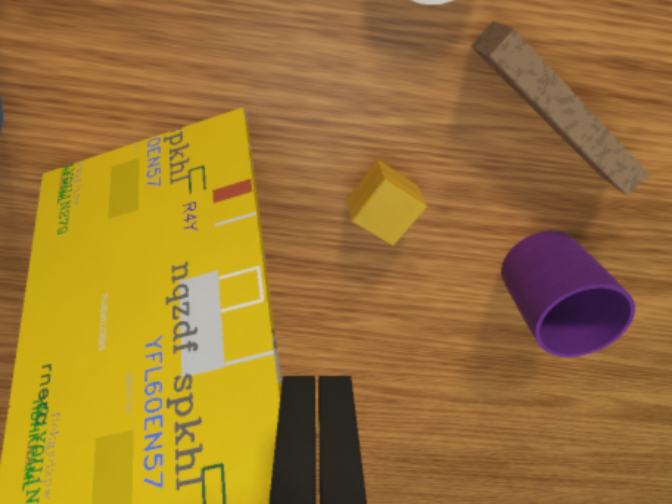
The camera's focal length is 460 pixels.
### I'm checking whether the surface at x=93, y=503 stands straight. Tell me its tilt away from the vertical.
29°

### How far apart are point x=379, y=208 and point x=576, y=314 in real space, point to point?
17 centimeters

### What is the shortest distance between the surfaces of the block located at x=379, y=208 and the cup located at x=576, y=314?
9 centimeters

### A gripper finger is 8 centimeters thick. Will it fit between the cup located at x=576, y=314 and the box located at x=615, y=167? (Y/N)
N

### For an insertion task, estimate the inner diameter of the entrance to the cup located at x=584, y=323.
6 centimeters

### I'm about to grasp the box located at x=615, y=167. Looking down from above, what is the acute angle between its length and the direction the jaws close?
38°

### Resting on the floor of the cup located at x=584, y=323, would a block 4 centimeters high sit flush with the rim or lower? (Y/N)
Y

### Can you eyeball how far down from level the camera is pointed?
57°

